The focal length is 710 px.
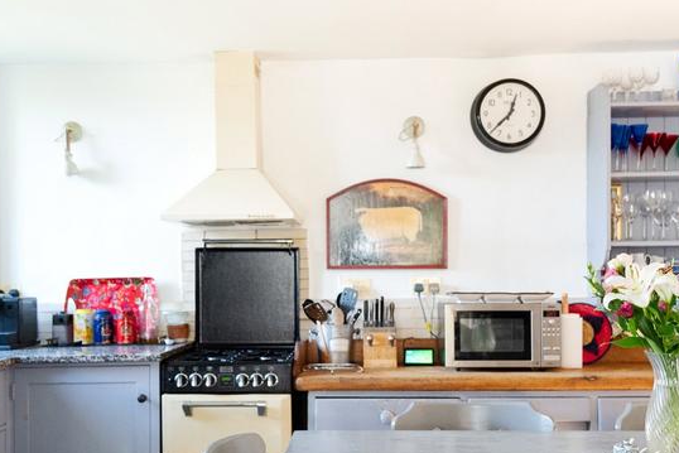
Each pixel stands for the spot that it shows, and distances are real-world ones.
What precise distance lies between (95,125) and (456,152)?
204 cm

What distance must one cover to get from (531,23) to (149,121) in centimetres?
210

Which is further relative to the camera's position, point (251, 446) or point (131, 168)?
point (131, 168)

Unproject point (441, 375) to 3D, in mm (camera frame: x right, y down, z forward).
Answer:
(473, 699, 3303)

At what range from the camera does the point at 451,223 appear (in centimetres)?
396

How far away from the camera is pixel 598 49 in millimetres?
3910

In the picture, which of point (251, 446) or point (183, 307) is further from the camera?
point (183, 307)

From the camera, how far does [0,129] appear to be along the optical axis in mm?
4072

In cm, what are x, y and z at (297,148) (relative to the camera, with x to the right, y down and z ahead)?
(-24, -43, 402)

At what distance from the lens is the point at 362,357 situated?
368cm

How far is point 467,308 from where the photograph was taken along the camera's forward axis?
3.44m

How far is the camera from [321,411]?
3.22 metres

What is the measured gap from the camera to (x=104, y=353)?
3.34 meters

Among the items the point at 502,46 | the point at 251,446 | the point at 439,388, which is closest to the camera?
the point at 251,446

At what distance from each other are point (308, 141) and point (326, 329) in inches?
42.1

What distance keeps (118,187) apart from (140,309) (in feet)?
2.32

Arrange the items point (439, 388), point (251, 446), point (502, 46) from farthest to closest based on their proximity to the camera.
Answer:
point (502, 46) > point (439, 388) > point (251, 446)

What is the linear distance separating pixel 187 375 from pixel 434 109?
1964 millimetres

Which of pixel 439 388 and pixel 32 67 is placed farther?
pixel 32 67

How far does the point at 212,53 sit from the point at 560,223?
2108mm

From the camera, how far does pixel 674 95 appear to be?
3.73m

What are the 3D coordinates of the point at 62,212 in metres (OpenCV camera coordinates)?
(-1.57, -0.07, 4.03)

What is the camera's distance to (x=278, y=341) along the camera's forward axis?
3.93 meters
